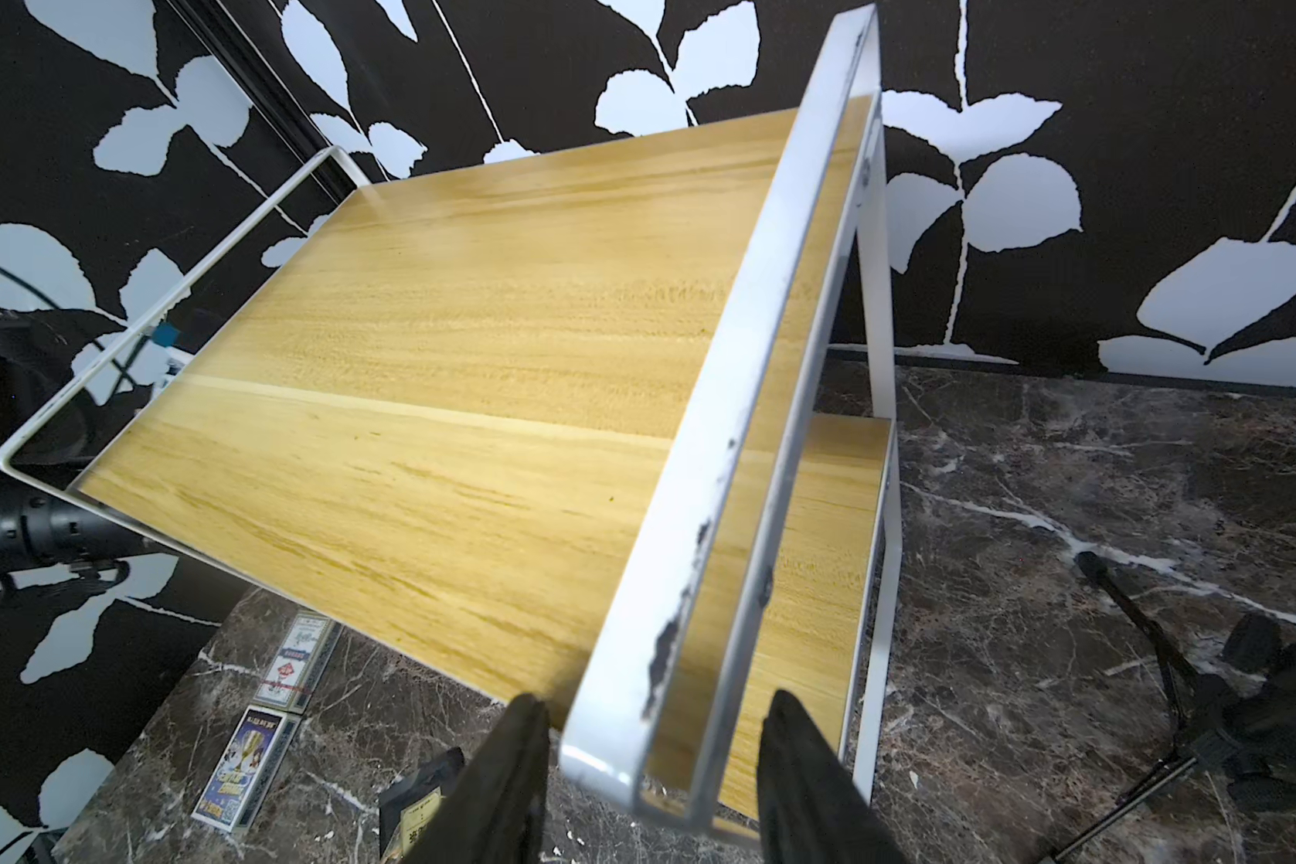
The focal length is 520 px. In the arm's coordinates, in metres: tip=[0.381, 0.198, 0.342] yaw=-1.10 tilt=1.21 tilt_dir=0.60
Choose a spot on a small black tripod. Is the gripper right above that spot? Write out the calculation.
Small black tripod: at (1243, 743)
Going straight down, the gripper lands at: (649, 710)
Error right in the image ~ 0.202 m
Error up in the image ~ 0.029 m (measured parallel to the ground, though from here the point appears below the landing spot)
Image right, in the arm's axes = (cos(yaw), sin(yaw)) = (cos(-1.10), sin(-1.10)) = (0.454, -0.891)
Image up, in the arm's axes = (-sin(yaw), cos(yaw)) = (0.891, 0.454)
Move = error right * image right + error up * image up = 0.202 * (0.454, -0.891) + 0.029 * (0.891, 0.454) = (0.118, -0.167) m
Target = tip + move = (0.381, 0.198) + (0.118, -0.167) = (0.499, 0.031) m
Distance to move = sqrt(0.118**2 + (-0.167)**2) = 0.204 m
Lined up (within 0.02 m)? 0.204 >= 0.02, so no
